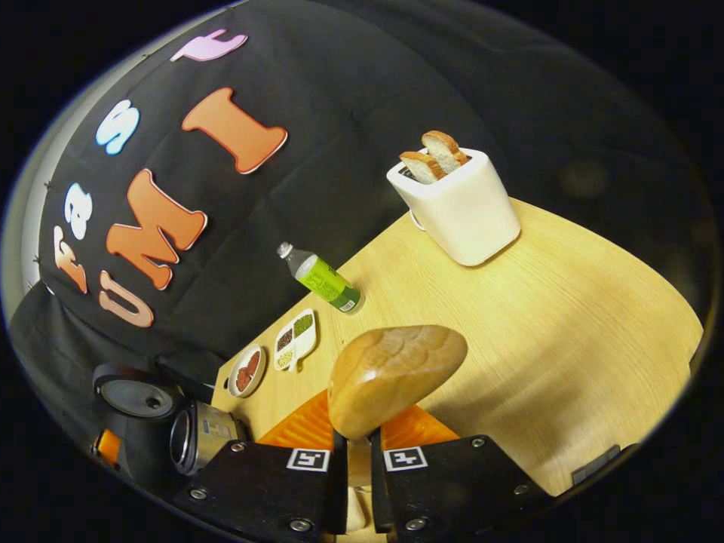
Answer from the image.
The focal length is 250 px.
Operator: Which of pixel column 449, row 231 and pixel column 307, row 215 is at the front, depth-wise?
Robot: Pixel column 449, row 231, by the look of it.
Operator: Camera-to-pixel column 505, row 134 range? No need to be exact.
Robot: 49 centimeters from the camera.
Operator: What's the as-the-crow-flies distance from pixel column 273, row 249 to pixel column 307, row 215? No need to be exact.
Robot: It's about 15 centimeters.
Operator: How far is pixel column 366, row 442 from where the picture was taken? No need to be exact.
Robot: I'd estimate 8 centimeters.
Operator: Tell me the distance from the viewpoint to pixel column 326, row 134. No need to be exact.
Robot: Somewhere near 51 centimeters.
Operator: Find the depth of pixel column 273, row 249. No need to be exact.
Robot: Maybe 66 centimeters.
Operator: i need the depth for pixel column 346, row 179
No need to be exact.
Robot: I'd say 59 centimeters.
